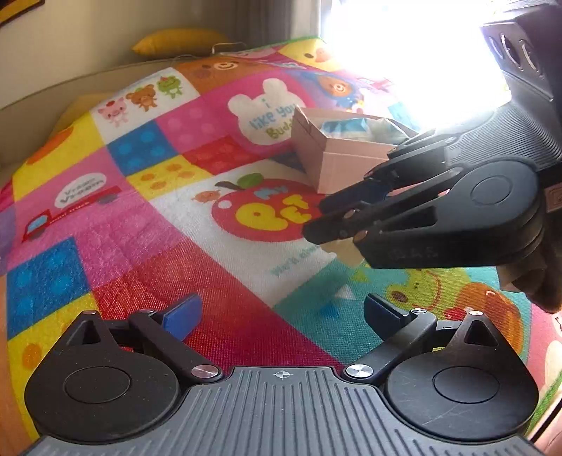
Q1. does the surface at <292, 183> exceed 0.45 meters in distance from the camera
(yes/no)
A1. No

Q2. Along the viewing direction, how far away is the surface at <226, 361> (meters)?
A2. 0.131

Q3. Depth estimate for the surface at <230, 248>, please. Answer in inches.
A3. 8.3

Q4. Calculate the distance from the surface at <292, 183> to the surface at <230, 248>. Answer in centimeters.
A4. 14.3

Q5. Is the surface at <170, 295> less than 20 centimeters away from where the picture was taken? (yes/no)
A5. Yes

